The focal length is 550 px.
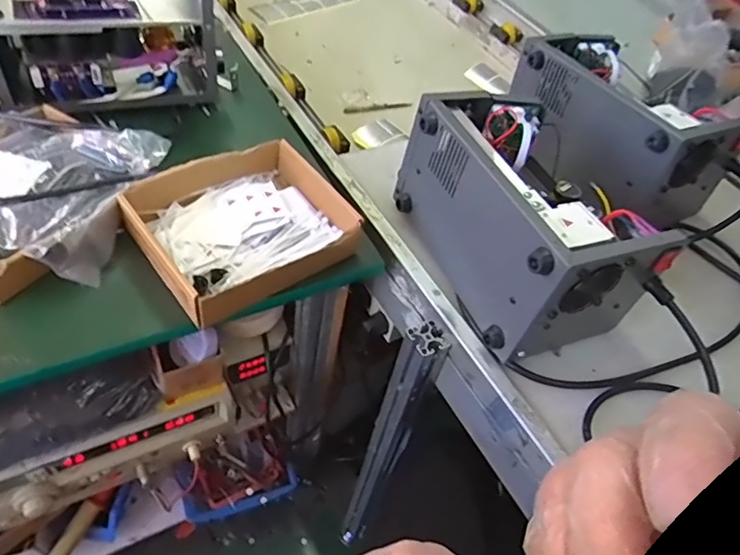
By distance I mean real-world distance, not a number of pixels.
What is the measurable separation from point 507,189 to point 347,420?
0.889m

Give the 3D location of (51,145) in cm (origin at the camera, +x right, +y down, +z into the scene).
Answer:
(-37.6, -15.6, 64.4)

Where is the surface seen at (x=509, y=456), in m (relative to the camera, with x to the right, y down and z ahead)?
(0.151, 0.193, 0.590)

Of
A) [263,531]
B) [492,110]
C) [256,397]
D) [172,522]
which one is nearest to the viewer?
[492,110]

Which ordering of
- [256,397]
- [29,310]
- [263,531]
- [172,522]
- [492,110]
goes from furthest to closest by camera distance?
1. [263,531]
2. [172,522]
3. [256,397]
4. [492,110]
5. [29,310]

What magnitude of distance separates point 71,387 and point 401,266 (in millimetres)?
436

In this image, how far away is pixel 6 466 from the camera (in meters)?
0.663

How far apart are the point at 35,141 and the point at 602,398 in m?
0.711

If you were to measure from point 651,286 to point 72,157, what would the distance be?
0.661 meters

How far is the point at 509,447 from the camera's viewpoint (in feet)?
1.921

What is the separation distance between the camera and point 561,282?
49.8 cm

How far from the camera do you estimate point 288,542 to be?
1.179 metres

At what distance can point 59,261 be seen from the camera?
552mm

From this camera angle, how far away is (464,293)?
0.636m

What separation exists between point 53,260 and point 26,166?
14.5 centimetres

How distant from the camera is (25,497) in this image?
0.711 meters

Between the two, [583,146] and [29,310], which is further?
[583,146]

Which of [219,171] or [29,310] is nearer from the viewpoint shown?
[29,310]

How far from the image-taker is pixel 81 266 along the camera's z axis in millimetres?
572

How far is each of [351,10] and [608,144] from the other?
83.7 centimetres

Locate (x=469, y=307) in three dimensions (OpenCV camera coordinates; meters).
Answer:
(0.115, 0.035, 0.629)

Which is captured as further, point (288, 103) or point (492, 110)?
point (288, 103)

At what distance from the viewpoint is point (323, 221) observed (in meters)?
0.681
